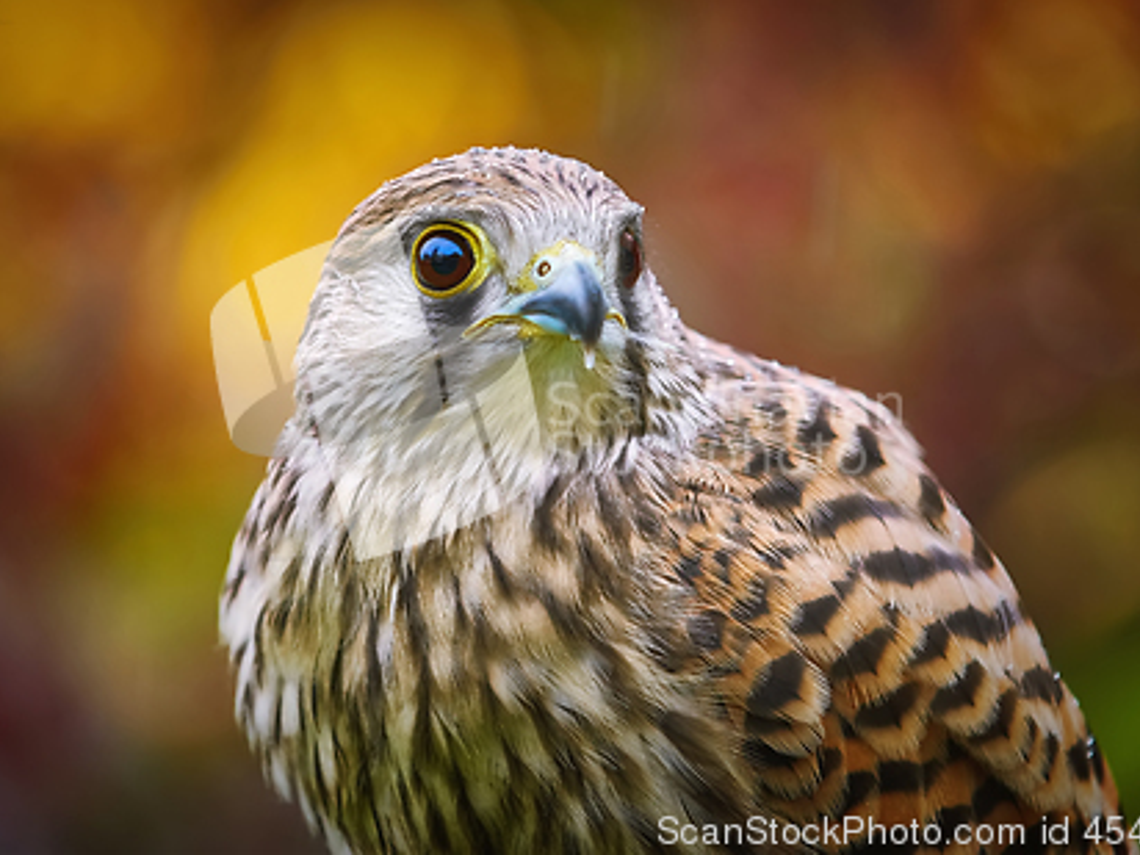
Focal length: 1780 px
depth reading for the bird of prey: 0.196 m
